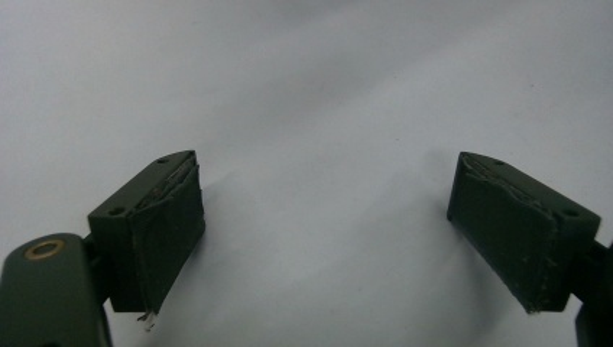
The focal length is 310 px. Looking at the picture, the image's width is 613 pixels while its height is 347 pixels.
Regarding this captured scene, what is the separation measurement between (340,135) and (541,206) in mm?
66

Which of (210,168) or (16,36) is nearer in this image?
(210,168)

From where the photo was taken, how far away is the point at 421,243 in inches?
3.87

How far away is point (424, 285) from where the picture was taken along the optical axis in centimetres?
9.3

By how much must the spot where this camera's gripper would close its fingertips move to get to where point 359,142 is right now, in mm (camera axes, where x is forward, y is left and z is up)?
(2, -9, 13)

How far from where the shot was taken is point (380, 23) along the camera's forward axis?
14.0 centimetres

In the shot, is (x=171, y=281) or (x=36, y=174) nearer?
(x=171, y=281)

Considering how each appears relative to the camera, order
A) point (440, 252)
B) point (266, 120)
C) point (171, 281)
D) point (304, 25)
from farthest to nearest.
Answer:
point (304, 25), point (266, 120), point (440, 252), point (171, 281)

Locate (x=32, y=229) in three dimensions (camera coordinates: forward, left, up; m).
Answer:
(0.099, 0.087, -0.018)

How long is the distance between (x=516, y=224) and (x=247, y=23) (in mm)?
128

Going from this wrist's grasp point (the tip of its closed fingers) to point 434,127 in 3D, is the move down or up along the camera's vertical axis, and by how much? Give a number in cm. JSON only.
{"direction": "up", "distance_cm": 1.9}

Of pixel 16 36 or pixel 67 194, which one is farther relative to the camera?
pixel 16 36

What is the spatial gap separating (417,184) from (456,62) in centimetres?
6.1

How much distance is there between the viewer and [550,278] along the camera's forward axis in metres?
0.063

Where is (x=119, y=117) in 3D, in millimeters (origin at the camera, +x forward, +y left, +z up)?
(117, 70, 21)

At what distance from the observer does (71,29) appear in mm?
137

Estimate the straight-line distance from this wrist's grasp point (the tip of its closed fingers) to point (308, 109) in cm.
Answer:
2.9

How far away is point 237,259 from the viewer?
0.095 meters

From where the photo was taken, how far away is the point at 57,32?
0.446 feet

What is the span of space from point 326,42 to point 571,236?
0.110 m

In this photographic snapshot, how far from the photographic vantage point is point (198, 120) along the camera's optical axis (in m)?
0.117

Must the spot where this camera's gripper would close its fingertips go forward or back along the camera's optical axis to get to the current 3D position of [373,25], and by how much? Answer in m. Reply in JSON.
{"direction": "forward", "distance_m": 0.029}

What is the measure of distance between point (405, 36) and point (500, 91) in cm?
4.6

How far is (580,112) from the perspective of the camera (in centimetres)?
12.1

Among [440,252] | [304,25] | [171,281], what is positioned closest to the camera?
[171,281]

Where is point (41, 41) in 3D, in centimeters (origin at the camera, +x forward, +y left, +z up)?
(13.4, 11.4, 5.7)

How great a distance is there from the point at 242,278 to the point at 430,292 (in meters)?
0.056
